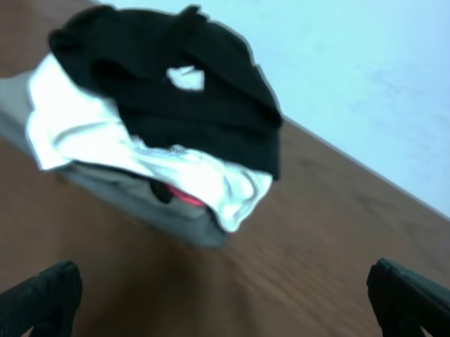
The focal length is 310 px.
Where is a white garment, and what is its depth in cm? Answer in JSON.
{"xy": [76, 131], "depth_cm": 24.3}
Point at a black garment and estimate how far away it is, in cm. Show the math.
Pixel: (116, 48)
Edge pixels: (50, 45), (276, 102)
Apparent span = sqrt((276 - 50)^2 + (102 - 45)^2) = 233 px
True span: about 19.0 cm
Distance from the camera = focal length * true span / apparent span = 310 * 19.0 / 233 = 25.3 cm
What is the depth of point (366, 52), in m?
0.472
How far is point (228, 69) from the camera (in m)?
0.269
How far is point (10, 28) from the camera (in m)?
0.418
